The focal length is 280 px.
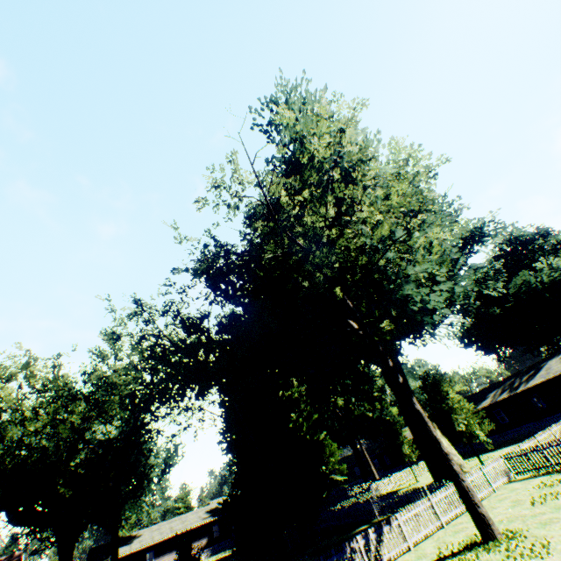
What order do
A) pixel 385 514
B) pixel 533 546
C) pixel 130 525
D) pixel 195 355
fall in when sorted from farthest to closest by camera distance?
pixel 130 525 → pixel 385 514 → pixel 195 355 → pixel 533 546

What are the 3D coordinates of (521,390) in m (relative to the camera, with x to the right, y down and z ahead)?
(29.24, 13.32, 33.97)

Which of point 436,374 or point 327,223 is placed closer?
point 327,223

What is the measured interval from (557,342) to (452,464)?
44.4 meters

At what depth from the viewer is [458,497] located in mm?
15227

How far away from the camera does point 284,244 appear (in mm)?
14680

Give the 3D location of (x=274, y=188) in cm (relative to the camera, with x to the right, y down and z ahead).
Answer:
(-30, -482, 1461)

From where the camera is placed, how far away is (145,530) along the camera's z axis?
153 ft

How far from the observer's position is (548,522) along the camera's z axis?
9.92 metres

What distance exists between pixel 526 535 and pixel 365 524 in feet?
52.9

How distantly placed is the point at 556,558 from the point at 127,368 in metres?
23.4

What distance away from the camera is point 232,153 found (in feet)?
45.2

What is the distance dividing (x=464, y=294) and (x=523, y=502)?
14.8 m

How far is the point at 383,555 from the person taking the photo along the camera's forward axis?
12.1m

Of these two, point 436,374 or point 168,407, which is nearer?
point 436,374

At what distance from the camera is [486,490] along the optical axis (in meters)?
16.1

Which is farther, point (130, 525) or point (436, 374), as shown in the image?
point (130, 525)

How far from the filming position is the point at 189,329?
20844 mm

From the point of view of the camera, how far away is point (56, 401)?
28.6m

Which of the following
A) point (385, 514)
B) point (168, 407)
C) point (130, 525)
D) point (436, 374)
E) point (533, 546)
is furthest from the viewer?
point (130, 525)

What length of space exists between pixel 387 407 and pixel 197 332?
179 ft

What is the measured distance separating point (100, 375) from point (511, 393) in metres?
47.0

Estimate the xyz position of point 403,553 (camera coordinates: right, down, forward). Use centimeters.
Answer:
(552, 1224, 1258)
